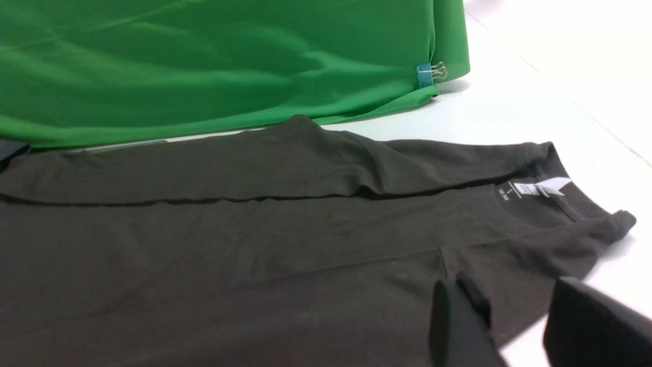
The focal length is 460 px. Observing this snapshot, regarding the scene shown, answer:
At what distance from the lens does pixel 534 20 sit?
36.56 inches

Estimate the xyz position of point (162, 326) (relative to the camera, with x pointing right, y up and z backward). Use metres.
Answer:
(-0.131, -0.101, -0.350)

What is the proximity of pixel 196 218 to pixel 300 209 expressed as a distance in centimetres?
10.6

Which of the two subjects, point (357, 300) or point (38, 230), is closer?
point (357, 300)

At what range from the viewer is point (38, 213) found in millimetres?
539

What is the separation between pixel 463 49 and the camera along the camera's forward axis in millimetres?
648

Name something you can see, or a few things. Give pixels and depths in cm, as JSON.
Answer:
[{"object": "shirt", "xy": [254, 244], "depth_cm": 40.7}, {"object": "collar label", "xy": [540, 185], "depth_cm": 42.5}]

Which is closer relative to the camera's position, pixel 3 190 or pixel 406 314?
pixel 406 314

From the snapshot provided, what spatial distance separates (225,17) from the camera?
0.615 m

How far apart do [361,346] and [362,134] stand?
13.49 inches

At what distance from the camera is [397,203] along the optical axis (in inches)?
17.41

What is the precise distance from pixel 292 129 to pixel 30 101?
398 millimetres

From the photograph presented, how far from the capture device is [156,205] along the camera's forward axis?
49.1 cm

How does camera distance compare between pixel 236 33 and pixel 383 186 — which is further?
pixel 236 33

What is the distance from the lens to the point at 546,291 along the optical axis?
31.7cm

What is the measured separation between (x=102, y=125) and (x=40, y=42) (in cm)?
13.2

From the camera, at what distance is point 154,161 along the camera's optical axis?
0.619 m

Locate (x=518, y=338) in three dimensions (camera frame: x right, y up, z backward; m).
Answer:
(0.113, -0.091, -0.288)
